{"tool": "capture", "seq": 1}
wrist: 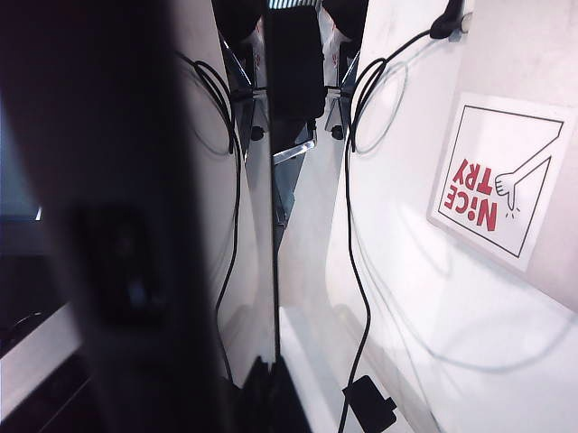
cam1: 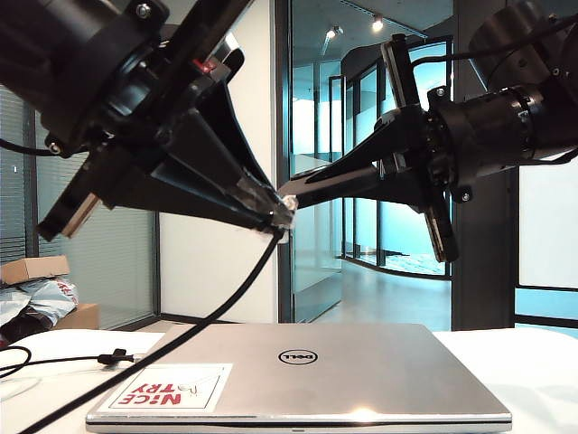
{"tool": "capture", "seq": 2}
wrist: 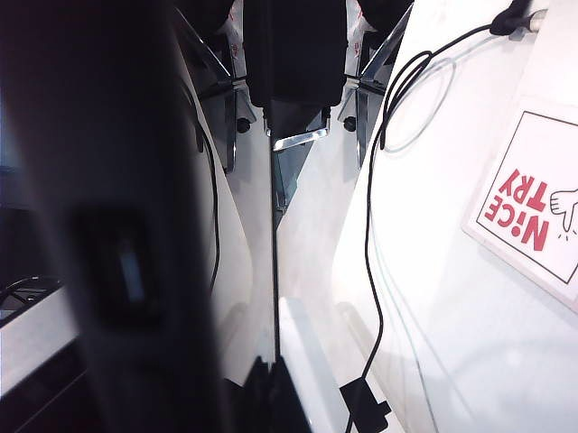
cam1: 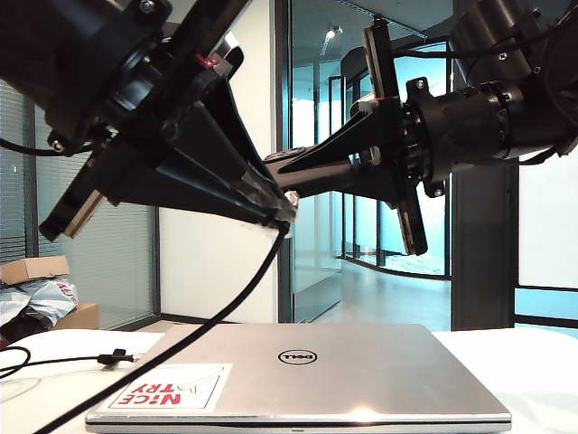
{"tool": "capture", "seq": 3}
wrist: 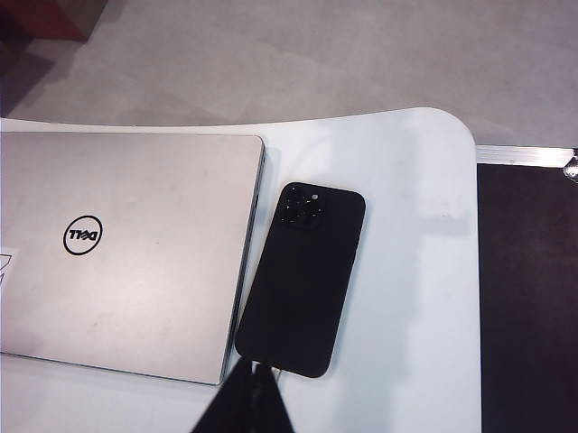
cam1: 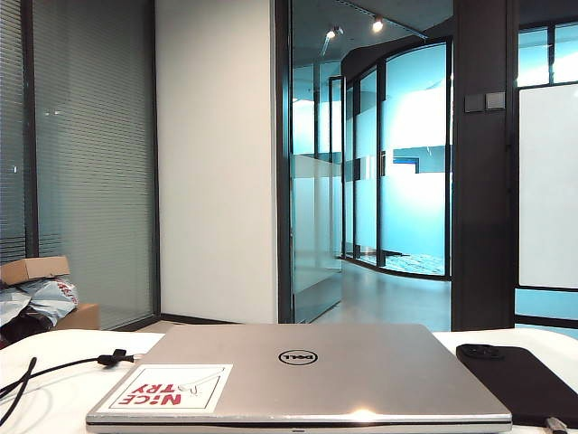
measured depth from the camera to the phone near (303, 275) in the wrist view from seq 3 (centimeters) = 34.6
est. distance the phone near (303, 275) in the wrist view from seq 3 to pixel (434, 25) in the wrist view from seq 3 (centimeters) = 123.8
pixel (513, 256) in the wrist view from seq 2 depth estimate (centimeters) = 25.0
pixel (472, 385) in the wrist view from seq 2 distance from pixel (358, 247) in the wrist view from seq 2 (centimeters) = 20.6
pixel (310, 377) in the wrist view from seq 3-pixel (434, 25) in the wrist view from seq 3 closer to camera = pixel (310, 377) in the wrist view from seq 3
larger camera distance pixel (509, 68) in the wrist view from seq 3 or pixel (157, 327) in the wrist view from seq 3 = pixel (509, 68) in the wrist view from seq 3
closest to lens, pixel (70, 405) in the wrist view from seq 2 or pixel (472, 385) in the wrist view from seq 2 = pixel (70, 405) in the wrist view from seq 2
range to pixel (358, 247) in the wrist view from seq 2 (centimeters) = 47.4
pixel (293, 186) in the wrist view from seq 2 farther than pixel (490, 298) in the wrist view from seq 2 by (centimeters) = 249.8
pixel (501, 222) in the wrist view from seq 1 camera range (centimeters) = 24.7
